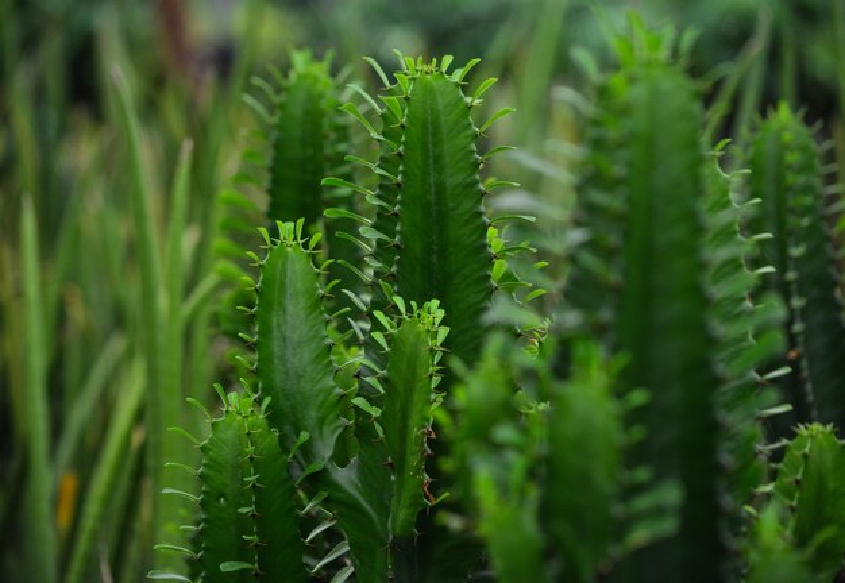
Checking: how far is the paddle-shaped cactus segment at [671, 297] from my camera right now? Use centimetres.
Approximately 71.3 cm.

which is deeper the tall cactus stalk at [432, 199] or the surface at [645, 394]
Probably the tall cactus stalk at [432, 199].

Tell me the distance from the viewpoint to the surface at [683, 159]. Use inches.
It's about 28.3 in away.

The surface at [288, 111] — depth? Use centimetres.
Somewhere near 112.6 cm.

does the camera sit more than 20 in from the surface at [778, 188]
yes

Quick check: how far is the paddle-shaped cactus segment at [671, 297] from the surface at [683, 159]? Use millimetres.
Straight line: 66 mm.

